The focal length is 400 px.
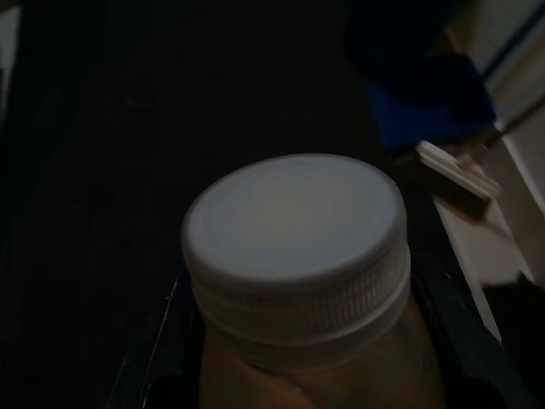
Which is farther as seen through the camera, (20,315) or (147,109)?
(147,109)

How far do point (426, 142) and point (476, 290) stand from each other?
0.320 meters

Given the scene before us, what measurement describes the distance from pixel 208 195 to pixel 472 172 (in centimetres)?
88.6

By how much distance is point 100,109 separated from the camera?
2.701ft

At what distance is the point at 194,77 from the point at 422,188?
573 millimetres

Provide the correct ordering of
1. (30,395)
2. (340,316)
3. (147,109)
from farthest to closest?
1. (147,109)
2. (30,395)
3. (340,316)

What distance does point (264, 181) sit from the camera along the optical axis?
77 mm

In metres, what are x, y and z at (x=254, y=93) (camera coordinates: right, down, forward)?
(-0.041, -0.257, 0.910)

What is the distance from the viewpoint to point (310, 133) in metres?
0.890

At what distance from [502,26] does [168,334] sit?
1.041 metres

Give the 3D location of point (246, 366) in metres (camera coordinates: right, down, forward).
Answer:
(-0.004, 0.027, 0.066)

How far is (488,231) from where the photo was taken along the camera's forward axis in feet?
2.887

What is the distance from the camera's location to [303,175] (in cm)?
7.9

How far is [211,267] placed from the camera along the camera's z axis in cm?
6.1

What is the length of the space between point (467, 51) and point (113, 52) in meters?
0.846

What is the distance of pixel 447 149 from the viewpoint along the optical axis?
36.57 inches

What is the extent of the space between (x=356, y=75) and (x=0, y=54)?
81.8 cm

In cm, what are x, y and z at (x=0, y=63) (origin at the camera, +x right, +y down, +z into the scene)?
(-58.1, -30.2, 83.2)

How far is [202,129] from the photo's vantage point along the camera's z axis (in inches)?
33.15

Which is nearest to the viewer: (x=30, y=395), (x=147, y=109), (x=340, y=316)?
(x=340, y=316)

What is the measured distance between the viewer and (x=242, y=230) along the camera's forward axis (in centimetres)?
6.6

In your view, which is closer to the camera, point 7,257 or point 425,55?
point 7,257

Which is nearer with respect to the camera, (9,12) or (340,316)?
(340,316)
